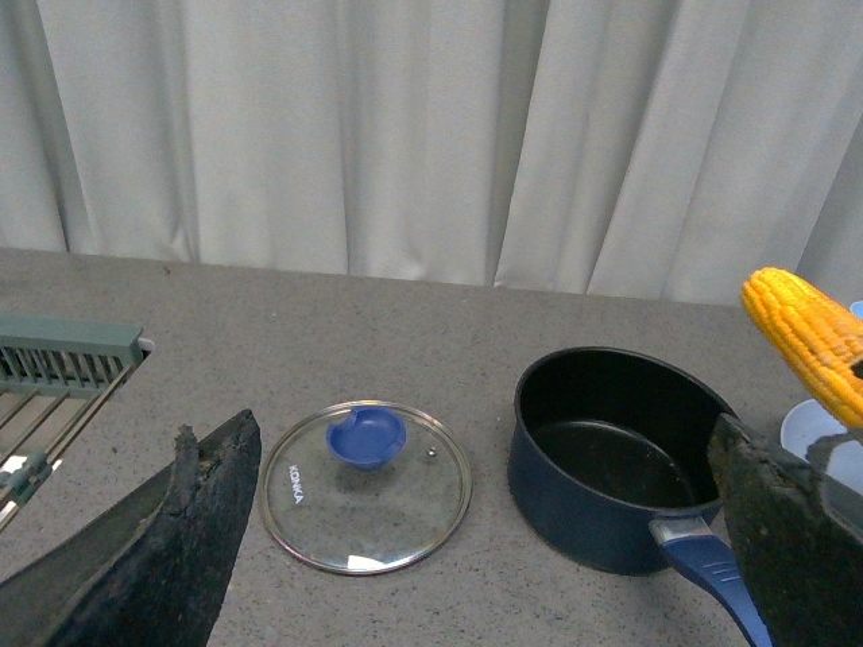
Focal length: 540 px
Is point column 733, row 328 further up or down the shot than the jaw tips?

Up.

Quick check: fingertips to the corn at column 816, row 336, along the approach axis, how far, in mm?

191 mm.

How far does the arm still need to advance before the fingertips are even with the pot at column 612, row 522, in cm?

16.1 cm.

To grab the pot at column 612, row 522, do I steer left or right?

Right.

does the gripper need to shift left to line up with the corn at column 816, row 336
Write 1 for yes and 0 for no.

0

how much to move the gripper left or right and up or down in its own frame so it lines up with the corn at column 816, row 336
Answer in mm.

217 mm right and 92 mm down.

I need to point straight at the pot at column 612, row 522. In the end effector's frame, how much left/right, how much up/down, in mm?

109 mm right and 215 mm down.

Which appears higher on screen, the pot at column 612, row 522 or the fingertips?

The fingertips.

